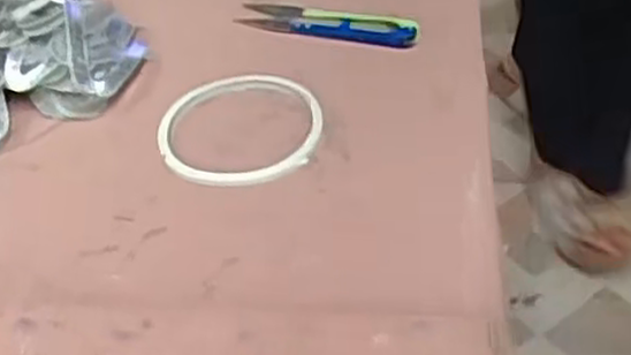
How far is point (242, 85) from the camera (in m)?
0.493
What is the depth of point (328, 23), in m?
0.564
